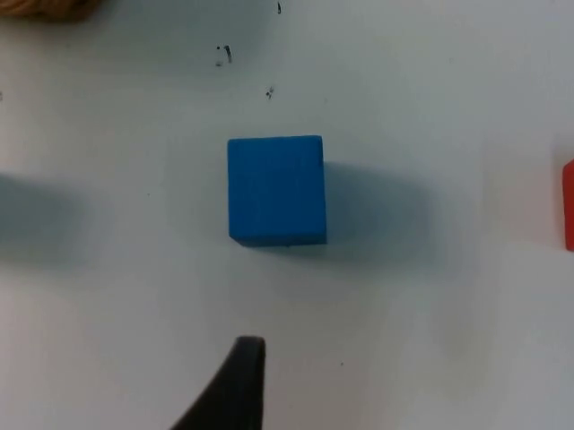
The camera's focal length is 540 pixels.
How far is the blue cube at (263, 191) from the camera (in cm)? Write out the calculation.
True span ≈ 4.9 cm
Endpoints: (228, 193), (323, 190)
Span in pixels = √((323 − 228)² + (193 − 190)²) = 95 px
Depth = focal length × true span ÷ span in pixels = 540 × 4.9 ÷ 95 = 27.9 cm
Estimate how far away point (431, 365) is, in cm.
30.5
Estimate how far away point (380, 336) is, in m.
0.310
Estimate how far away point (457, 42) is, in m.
0.336
